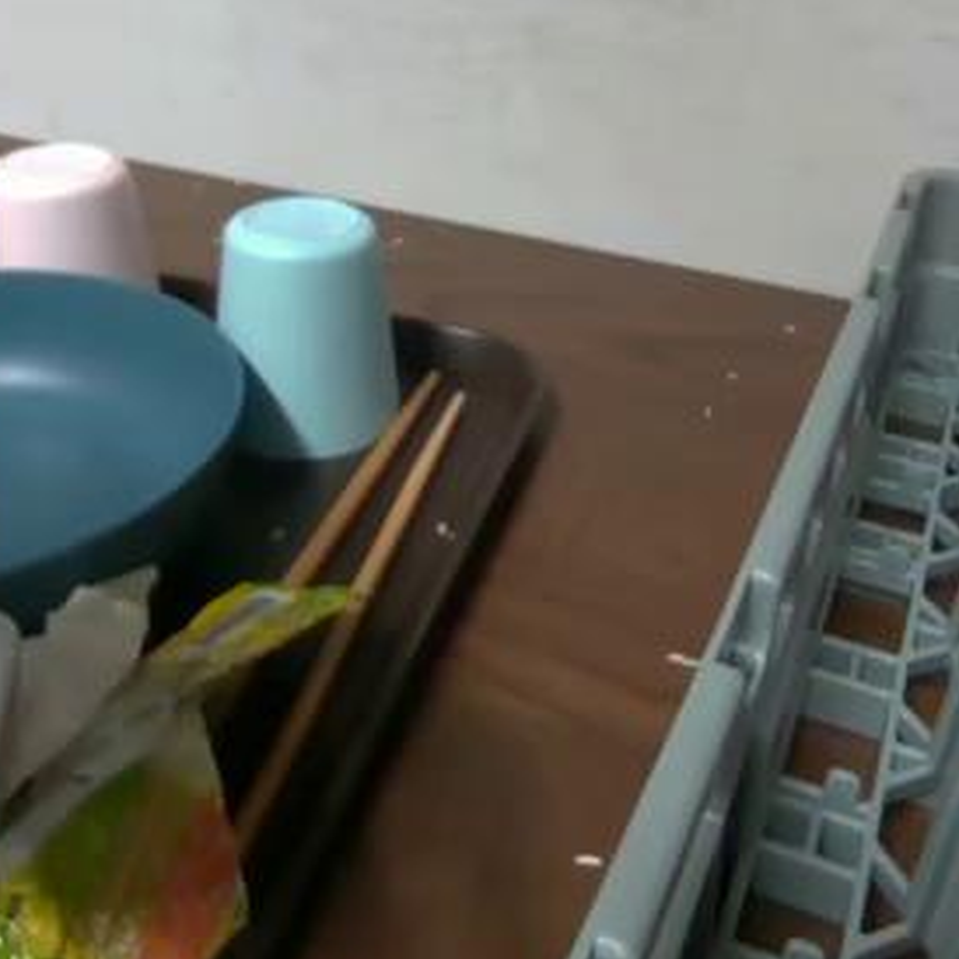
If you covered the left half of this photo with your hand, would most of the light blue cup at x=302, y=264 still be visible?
no
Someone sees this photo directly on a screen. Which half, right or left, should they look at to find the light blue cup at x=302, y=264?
left
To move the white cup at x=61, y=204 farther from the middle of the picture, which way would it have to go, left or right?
left
